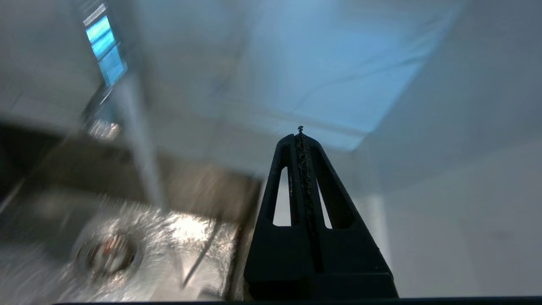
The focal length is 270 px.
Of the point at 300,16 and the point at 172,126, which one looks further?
the point at 172,126

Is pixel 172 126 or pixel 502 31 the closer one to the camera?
pixel 502 31

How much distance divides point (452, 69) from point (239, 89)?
0.965ft

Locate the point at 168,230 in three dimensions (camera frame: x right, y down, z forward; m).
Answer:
(-0.210, 0.156, 0.561)

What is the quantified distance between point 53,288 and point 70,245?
0.078m

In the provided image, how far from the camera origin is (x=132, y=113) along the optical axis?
1.469 ft

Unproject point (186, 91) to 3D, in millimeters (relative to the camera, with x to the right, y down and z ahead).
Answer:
(-148, -107, 476)

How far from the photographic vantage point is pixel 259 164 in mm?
465

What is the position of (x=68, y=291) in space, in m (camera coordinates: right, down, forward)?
(-0.341, 0.231, 0.461)

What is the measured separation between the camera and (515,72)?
0.755ft

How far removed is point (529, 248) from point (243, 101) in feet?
1.284

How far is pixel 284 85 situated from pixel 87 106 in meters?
0.286

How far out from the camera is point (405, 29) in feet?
1.118

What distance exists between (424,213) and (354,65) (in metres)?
0.216

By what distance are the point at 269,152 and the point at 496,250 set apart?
13.29 inches

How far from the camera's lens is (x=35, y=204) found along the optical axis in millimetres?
551

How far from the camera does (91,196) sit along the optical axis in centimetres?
57.1

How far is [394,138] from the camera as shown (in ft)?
1.308

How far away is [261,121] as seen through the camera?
49.5 cm

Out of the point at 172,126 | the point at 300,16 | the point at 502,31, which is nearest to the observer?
the point at 502,31

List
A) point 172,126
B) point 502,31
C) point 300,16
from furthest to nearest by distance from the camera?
point 172,126 > point 300,16 > point 502,31

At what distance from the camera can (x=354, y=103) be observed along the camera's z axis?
43.7 cm
